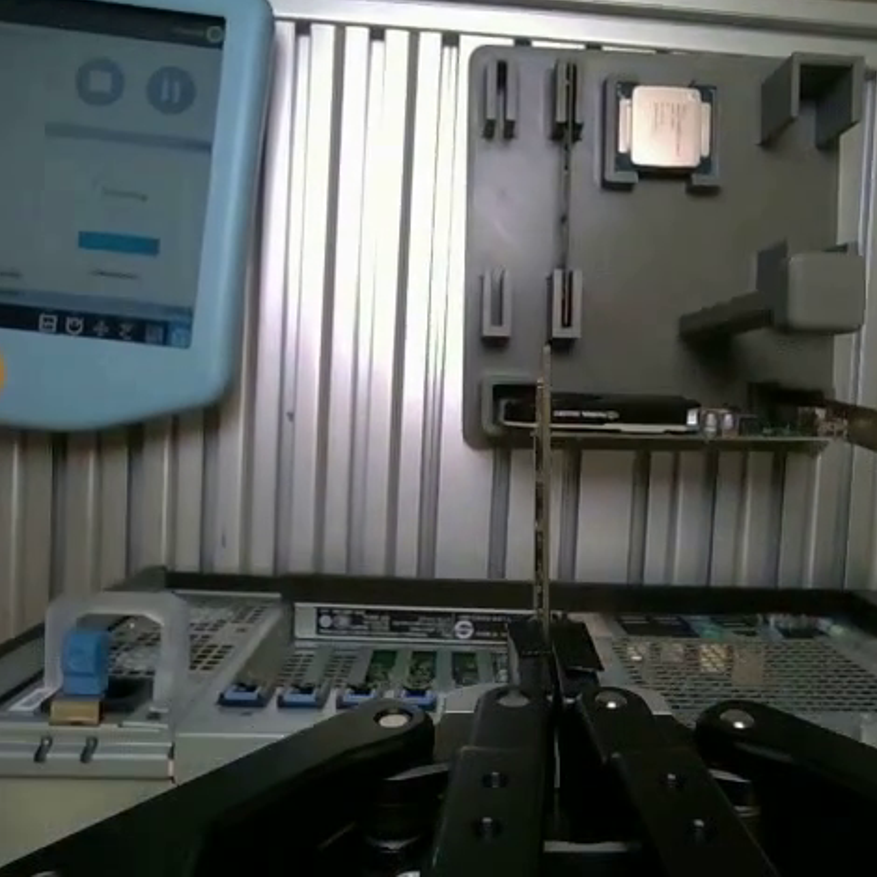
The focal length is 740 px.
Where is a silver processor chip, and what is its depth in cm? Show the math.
Position in the image: (665, 122)
Edge pixels: (618, 127), (709, 127)
Span in pixels = 709 - 618 = 91 px
Physical span ≈ 5.0 cm
Depth = focal length * physical span / span in pixels = 740 * 5.0 / 91 = 40.7 cm
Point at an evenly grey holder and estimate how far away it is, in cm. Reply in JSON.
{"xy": [702, 284], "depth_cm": 40.4}
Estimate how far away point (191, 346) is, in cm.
35.5
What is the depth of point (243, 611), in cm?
37.0
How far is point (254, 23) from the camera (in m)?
0.355
